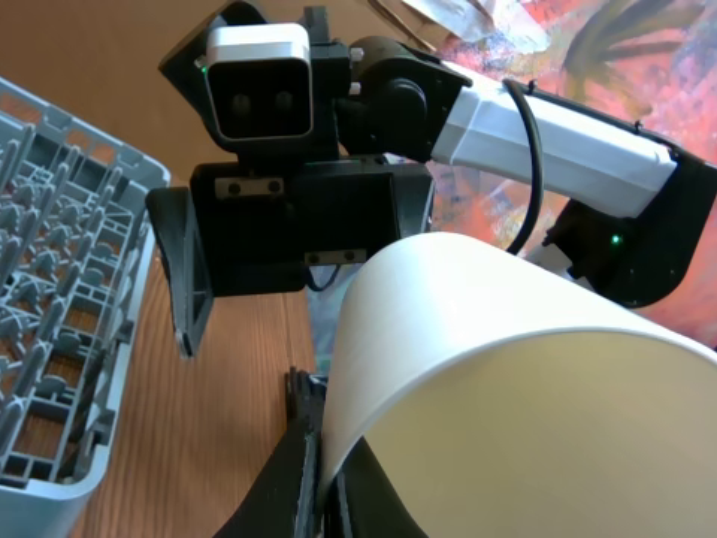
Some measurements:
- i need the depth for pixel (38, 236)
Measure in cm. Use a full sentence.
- The estimated depth of pixel (38, 236) from the camera is 52.2 cm.
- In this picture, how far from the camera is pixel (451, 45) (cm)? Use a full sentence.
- The camera is separated from pixel (451, 45) by 86.8 cm.
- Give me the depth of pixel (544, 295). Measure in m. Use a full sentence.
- The depth of pixel (544, 295) is 0.092 m.
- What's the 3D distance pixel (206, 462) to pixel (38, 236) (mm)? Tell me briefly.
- Straight-line distance, pixel (206, 462) to pixel (38, 236): 316 mm.
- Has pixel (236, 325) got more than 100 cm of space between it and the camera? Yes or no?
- No
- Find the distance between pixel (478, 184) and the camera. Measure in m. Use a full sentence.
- The distance from the camera to pixel (478, 184) is 0.972 m.
